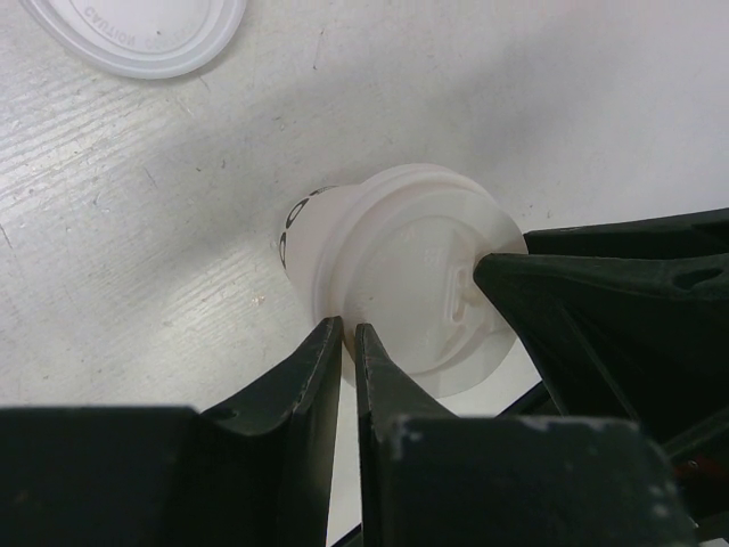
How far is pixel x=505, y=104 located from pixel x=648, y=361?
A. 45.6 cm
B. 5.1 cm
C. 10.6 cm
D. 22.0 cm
D. 22.0 cm
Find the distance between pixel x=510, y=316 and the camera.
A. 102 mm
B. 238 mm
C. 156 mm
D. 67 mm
C. 156 mm
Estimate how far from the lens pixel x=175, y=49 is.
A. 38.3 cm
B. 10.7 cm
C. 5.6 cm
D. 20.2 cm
D. 20.2 cm
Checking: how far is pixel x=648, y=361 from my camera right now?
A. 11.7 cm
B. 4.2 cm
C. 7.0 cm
A. 11.7 cm
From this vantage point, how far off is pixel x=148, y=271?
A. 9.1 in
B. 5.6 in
A. 9.1 in
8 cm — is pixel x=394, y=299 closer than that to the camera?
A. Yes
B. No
B. No
